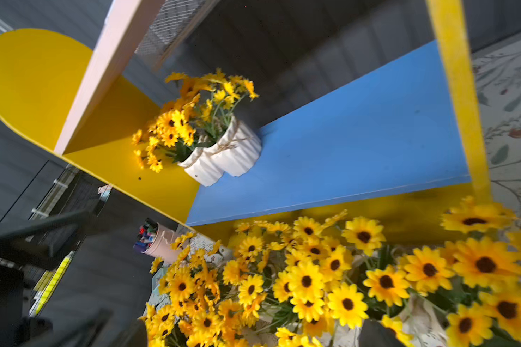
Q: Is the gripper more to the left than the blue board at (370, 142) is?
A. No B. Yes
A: B. Yes
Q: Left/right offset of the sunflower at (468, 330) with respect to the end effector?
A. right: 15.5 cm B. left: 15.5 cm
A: A. right: 15.5 cm
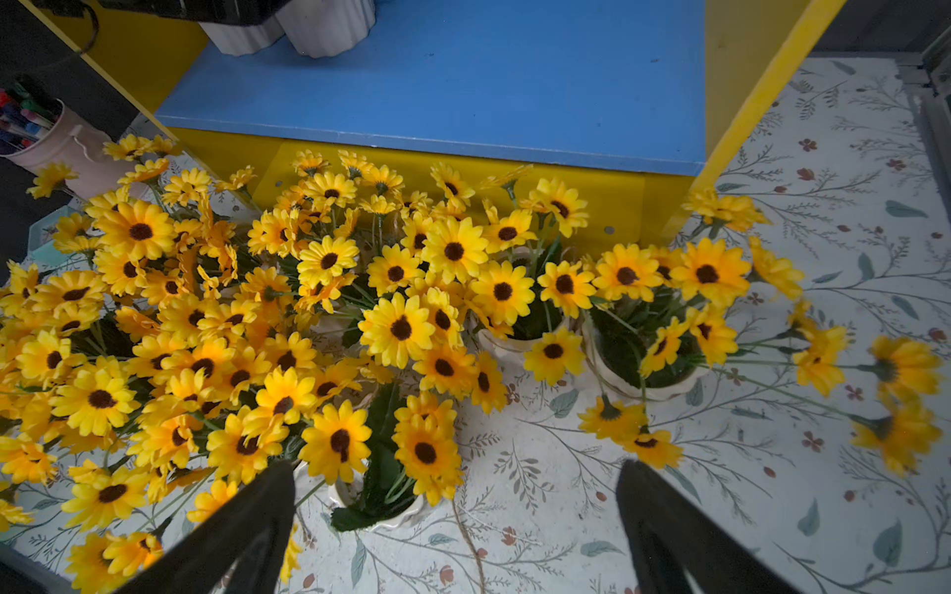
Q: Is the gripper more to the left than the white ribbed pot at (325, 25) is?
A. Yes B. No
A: B. No
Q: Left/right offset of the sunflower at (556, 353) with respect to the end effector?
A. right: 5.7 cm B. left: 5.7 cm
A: A. right: 5.7 cm
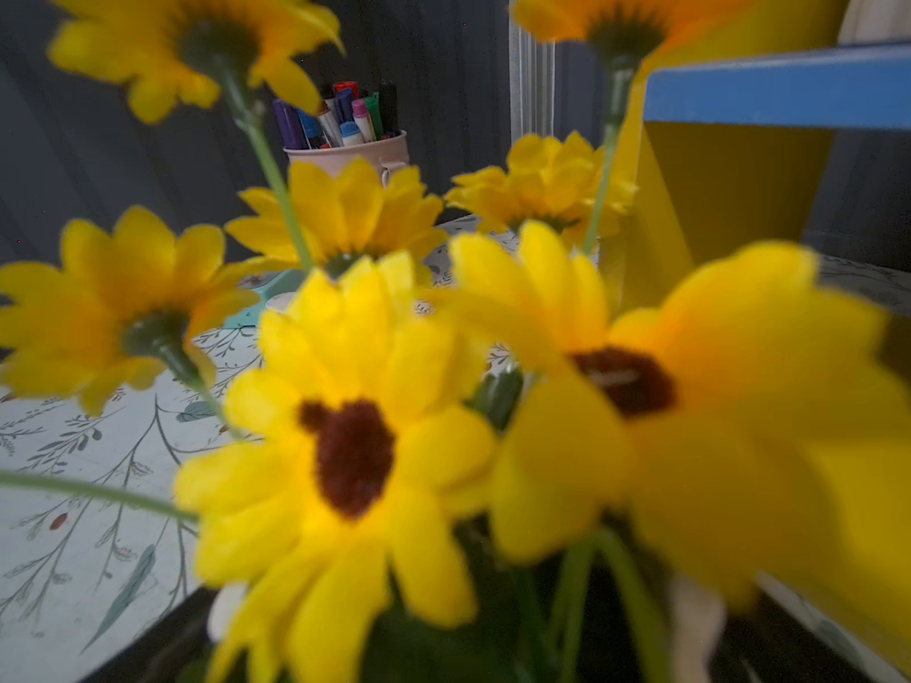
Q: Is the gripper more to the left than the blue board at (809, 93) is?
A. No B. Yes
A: B. Yes
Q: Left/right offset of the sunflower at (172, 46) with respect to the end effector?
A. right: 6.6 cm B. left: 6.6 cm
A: B. left: 6.6 cm
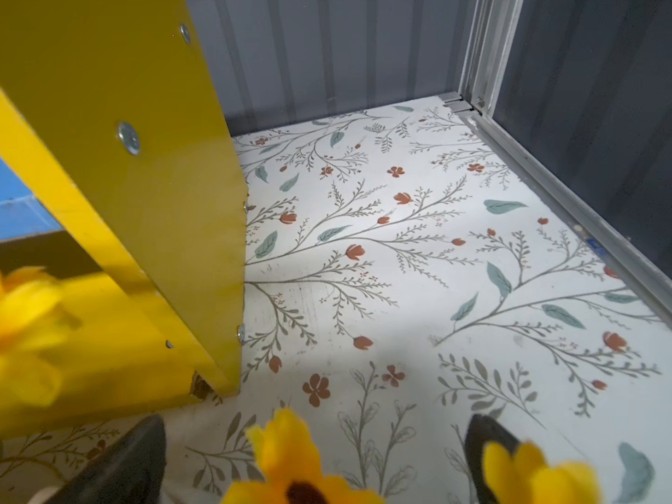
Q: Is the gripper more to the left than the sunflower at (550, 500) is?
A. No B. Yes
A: B. Yes
